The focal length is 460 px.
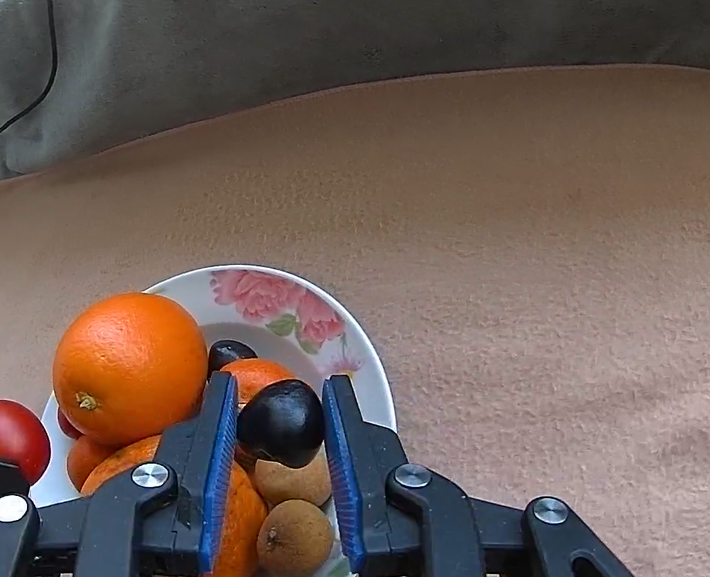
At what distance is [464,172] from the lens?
0.242 m

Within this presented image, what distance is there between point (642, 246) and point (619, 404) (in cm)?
7.9

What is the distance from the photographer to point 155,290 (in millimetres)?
222

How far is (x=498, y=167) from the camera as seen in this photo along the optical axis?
0.777 ft

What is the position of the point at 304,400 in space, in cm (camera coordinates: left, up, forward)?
(1.3, -2.9, 11.7)

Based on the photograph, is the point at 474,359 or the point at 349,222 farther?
the point at 349,222

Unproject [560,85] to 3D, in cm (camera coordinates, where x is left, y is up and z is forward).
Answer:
(-13.2, 12.1, 24.8)

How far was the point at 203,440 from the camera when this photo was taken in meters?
0.090

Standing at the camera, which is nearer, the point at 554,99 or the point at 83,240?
the point at 554,99

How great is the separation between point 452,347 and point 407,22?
7.30 inches

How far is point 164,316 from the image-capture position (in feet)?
0.574

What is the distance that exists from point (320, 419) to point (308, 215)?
161mm

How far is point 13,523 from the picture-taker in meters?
0.054

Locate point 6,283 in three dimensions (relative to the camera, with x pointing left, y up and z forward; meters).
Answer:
(0.296, 0.001, 0.315)

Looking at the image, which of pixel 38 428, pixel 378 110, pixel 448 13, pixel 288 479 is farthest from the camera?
pixel 378 110

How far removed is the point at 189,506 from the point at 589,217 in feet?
0.700

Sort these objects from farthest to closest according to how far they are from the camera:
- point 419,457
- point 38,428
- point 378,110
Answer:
1. point 378,110
2. point 419,457
3. point 38,428

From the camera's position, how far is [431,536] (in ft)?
0.216

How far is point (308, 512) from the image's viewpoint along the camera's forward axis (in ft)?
0.446

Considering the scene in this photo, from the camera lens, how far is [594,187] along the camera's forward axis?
21.5 centimetres

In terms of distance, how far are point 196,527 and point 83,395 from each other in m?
0.104

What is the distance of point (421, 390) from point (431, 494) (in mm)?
115
